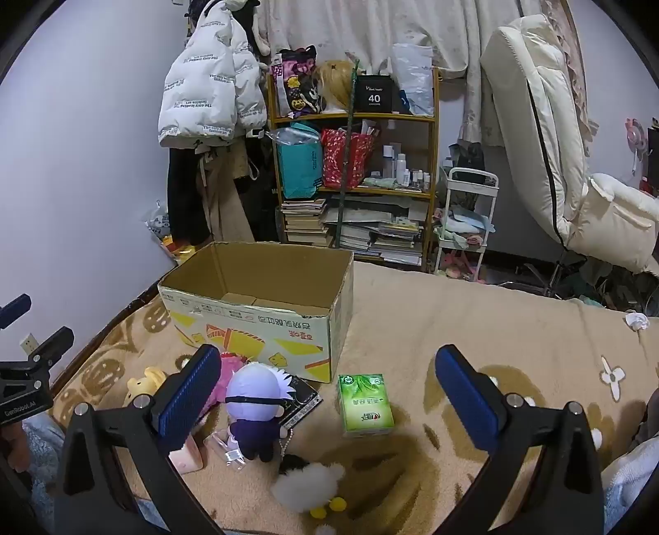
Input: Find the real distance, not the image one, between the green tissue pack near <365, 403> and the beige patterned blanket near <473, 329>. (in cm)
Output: 23.4
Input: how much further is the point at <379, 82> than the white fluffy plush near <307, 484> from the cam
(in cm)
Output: 60.7
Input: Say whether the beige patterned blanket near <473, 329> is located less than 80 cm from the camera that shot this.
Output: Yep.
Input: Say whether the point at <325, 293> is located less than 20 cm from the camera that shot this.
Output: Nope.
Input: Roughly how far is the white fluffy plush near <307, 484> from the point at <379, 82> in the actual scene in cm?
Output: 113.8
